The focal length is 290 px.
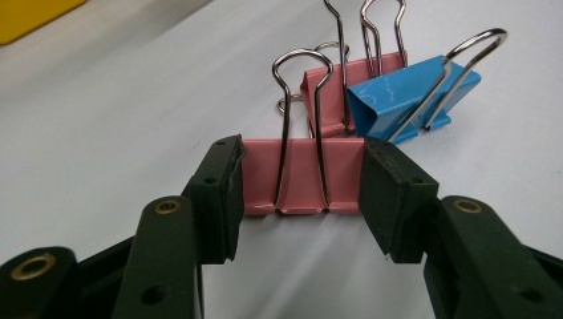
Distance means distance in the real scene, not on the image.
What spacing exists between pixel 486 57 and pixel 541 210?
0.077 metres

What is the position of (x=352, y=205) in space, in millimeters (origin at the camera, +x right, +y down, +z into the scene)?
(23, 15, 94)

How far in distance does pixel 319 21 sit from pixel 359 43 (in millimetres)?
26

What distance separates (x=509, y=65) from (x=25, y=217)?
0.719ft

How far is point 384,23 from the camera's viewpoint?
153 millimetres

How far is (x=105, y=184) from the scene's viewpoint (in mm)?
115

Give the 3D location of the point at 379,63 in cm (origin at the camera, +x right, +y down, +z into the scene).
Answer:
(3.4, -3.4, 10.1)

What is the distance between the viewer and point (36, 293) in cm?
4.5

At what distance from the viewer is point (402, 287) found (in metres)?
0.094

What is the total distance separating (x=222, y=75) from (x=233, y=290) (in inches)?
3.78

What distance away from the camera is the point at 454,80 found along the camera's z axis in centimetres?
8.9

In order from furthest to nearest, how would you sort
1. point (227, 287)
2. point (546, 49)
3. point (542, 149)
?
point (546, 49)
point (542, 149)
point (227, 287)

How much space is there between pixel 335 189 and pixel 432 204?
0.033 m

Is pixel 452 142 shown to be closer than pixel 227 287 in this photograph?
No

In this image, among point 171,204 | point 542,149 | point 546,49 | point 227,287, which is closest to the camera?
point 171,204

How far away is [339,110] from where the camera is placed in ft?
0.353

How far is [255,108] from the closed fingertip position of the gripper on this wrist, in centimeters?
3.8

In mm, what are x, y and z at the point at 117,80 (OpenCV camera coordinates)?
(-80, -39, 140)

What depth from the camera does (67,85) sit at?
13.9 centimetres

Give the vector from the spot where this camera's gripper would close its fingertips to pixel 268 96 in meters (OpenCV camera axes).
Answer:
(-0.016, -0.031, 0.021)

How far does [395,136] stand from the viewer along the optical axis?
10.4 cm

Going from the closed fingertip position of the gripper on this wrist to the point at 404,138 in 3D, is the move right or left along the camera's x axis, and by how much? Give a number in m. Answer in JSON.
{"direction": "right", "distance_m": 0.040}

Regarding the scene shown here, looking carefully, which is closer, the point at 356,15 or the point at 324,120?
the point at 324,120

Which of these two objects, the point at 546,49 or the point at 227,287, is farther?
the point at 546,49

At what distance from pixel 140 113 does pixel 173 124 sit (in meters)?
0.017

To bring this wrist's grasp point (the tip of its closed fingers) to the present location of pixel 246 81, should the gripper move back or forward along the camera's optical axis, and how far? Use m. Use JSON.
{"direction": "forward", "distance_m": 0.026}

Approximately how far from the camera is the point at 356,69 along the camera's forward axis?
0.104m
